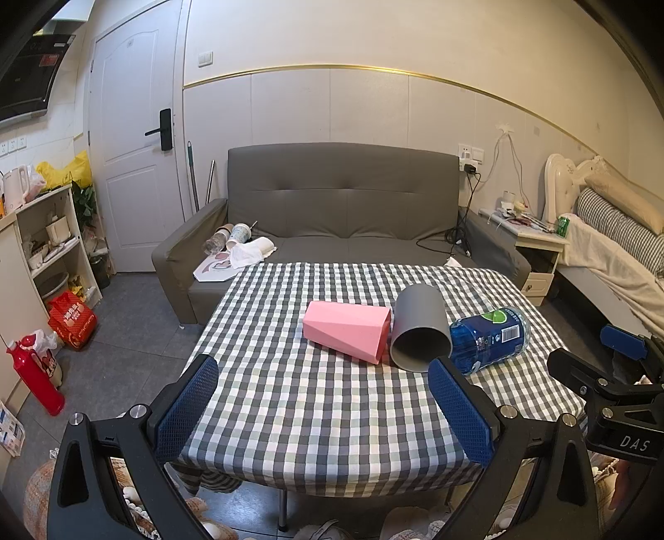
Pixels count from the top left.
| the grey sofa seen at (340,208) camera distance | 116.3 cm |
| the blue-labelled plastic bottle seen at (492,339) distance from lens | 23.8 cm |
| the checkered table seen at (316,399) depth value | 25.0 cm |
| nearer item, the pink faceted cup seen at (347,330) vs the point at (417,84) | The pink faceted cup seen at (347,330) |
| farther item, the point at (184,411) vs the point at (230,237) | The point at (230,237) |
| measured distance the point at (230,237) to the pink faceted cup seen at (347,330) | 92.1 cm |
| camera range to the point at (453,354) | 26.8 cm |
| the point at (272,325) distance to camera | 35.3 cm |
